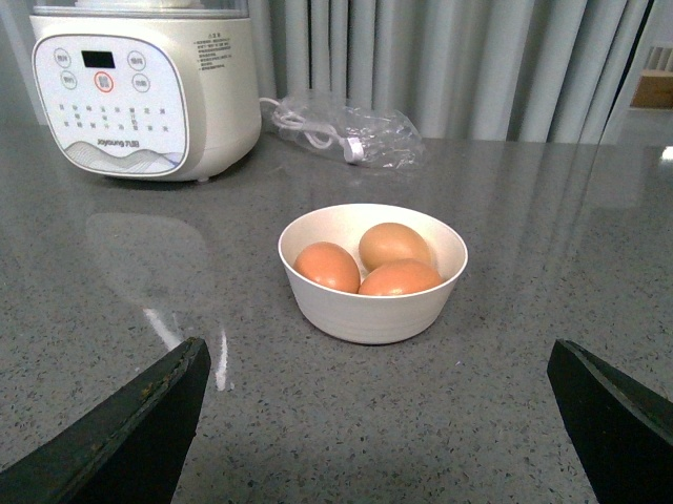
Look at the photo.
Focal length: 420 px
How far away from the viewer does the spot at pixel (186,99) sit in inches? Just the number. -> 15.4
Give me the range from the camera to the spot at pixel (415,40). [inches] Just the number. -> 24.1
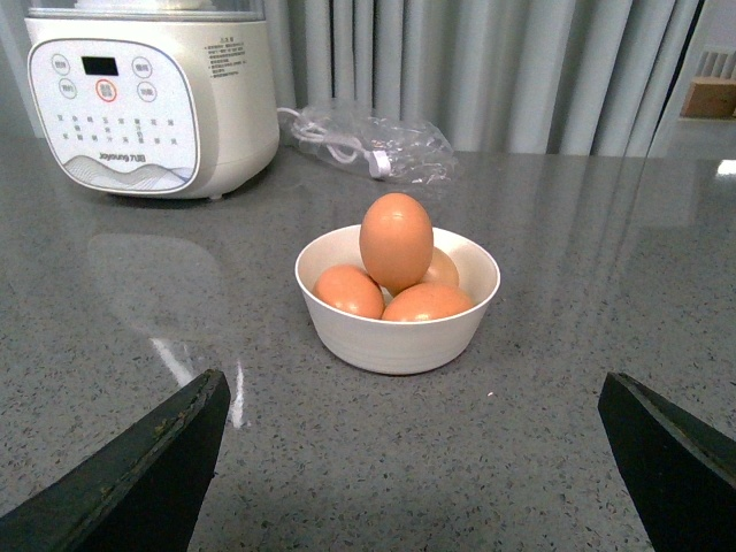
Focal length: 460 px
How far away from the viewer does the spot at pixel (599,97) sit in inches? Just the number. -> 24.7
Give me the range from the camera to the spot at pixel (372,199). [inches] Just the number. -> 19.4
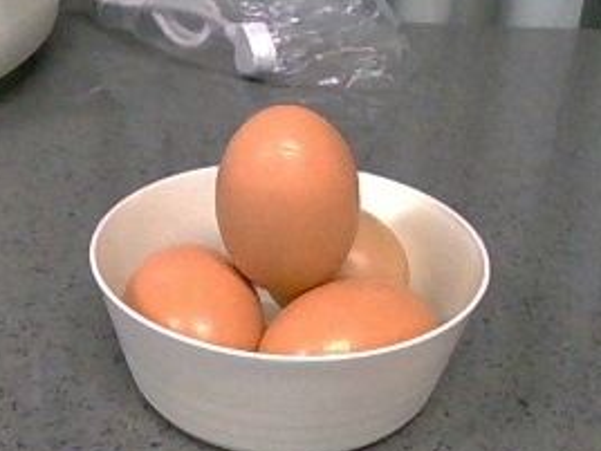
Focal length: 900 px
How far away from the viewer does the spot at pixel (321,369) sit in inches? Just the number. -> 8.6
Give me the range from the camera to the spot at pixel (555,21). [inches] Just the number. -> 27.5
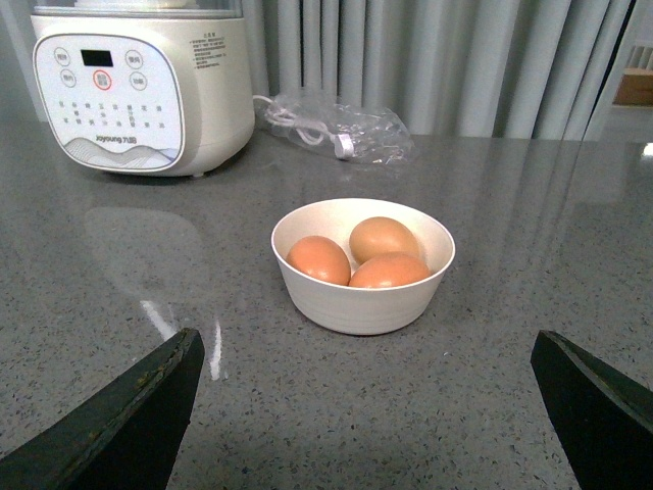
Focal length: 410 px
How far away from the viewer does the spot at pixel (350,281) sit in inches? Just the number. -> 9.8
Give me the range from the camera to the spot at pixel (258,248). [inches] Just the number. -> 13.4
